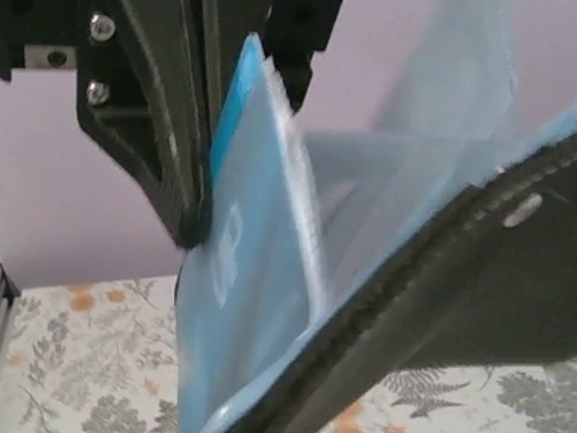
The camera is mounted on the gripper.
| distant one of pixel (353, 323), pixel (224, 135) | pixel (224, 135) |
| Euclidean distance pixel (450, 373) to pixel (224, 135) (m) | 0.56 |
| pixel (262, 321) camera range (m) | 0.10 |
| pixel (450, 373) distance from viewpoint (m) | 0.64 |
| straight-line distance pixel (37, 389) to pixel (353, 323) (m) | 0.61 |
